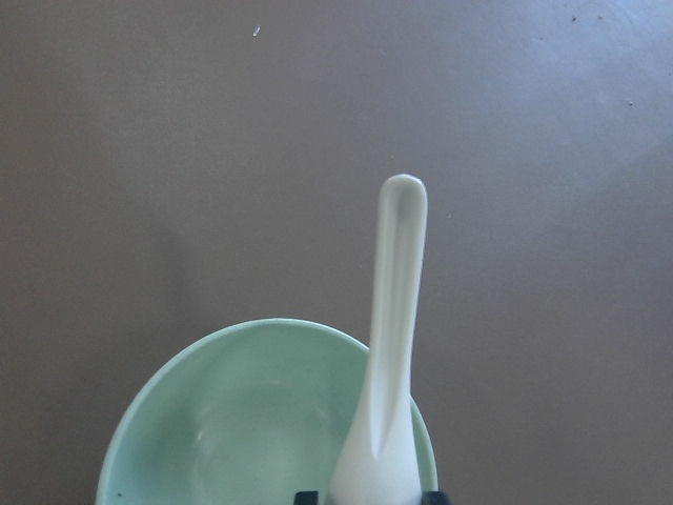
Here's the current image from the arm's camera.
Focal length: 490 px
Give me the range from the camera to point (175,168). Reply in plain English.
Looking through the camera, point (175,168) is about 28.4 centimeters away.
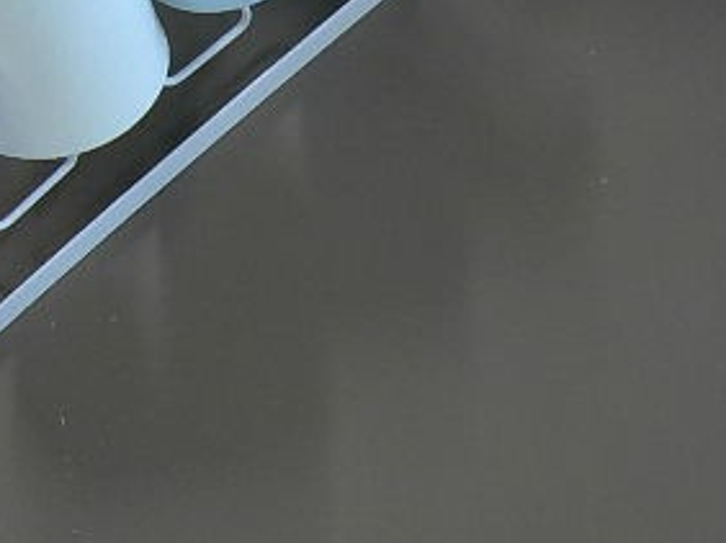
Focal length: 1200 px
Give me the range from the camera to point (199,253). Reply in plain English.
Looking through the camera, point (199,253) is about 46.7 centimeters away.
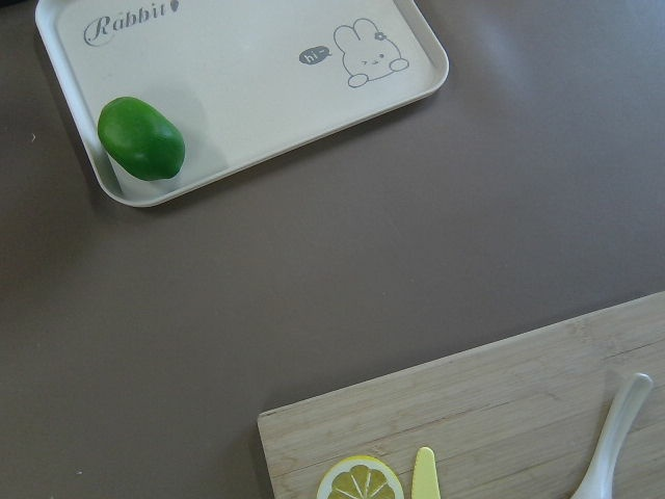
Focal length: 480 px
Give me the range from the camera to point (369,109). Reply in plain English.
Looking through the camera, point (369,109) is about 41.1 centimeters away.
